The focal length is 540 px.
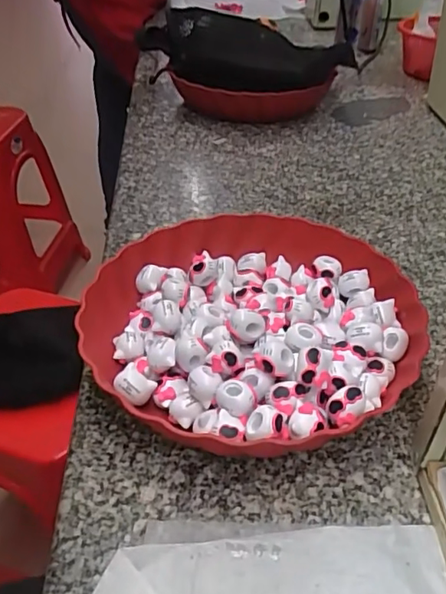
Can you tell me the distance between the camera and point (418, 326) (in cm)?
38.4

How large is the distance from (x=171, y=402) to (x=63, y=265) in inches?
74.74

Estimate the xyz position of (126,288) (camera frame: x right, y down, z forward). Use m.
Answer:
(-0.080, -0.007, 0.458)

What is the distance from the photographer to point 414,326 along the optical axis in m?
0.388

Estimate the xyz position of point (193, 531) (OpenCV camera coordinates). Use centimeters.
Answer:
(-1.7, 13.6, 30.9)

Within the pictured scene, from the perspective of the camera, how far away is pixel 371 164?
681 millimetres

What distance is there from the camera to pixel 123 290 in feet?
1.496

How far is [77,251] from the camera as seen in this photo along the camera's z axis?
6.886 ft

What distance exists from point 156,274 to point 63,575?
0.241 metres

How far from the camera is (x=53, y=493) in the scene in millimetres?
684

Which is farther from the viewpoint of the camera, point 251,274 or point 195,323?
point 251,274

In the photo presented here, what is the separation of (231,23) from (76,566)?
2.490ft

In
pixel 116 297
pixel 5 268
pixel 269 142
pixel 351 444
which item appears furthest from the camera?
pixel 5 268

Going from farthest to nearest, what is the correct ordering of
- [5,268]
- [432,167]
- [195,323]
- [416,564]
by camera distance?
[5,268]
[432,167]
[195,323]
[416,564]

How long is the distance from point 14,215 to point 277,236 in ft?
4.512

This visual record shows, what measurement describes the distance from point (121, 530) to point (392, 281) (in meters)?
0.266

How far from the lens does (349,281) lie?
0.442 meters

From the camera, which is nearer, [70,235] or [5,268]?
[5,268]

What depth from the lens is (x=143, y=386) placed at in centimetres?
36.6

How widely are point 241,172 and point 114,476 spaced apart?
17.31 inches

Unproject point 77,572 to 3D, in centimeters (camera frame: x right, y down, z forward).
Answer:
(-8.0, 15.2, 29.5)

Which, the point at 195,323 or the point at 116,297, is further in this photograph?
the point at 116,297

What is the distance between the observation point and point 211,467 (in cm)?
34.4
